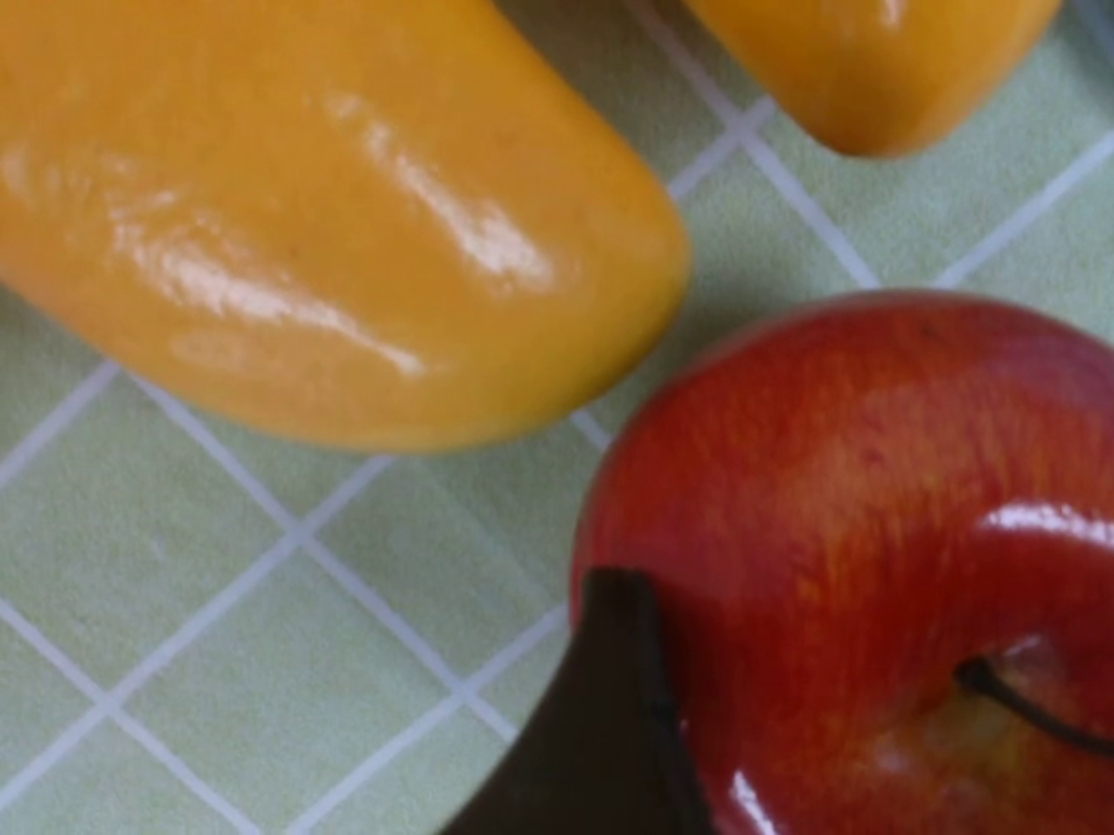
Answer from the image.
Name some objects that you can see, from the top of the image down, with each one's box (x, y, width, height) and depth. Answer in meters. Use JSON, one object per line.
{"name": "yellow mango", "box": [0, 0, 689, 452], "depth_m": 0.111}
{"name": "yellow mango", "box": [686, 0, 376, 158], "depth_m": 0.117}
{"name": "red apple", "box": [573, 291, 541, 544], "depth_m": 0.111}

